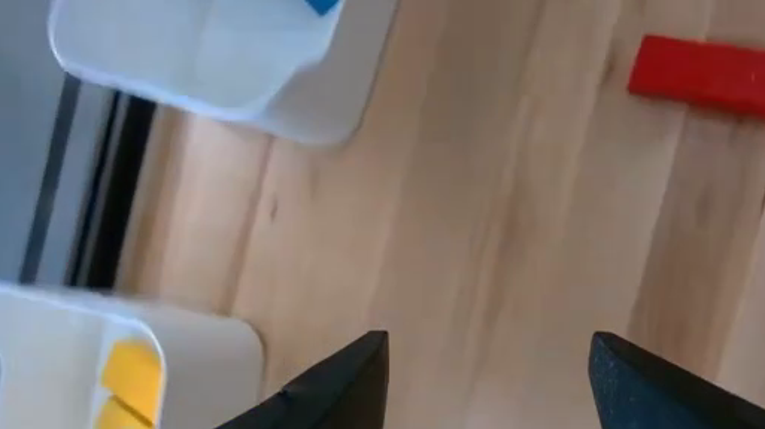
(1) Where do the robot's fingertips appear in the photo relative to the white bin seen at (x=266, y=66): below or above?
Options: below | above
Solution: below
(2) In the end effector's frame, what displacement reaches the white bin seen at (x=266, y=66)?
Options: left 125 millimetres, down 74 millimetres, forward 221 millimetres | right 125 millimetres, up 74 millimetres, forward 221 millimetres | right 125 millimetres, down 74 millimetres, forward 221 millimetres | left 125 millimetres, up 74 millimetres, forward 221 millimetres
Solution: left 125 millimetres, up 74 millimetres, forward 221 millimetres
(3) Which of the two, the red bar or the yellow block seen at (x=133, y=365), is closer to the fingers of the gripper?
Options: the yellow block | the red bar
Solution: the red bar
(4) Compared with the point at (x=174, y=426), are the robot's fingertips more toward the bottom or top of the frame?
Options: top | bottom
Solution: top
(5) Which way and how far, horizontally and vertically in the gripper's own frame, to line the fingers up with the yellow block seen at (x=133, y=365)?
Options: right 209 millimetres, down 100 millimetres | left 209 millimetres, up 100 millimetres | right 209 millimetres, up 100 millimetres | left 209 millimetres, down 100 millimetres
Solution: left 209 millimetres, down 100 millimetres
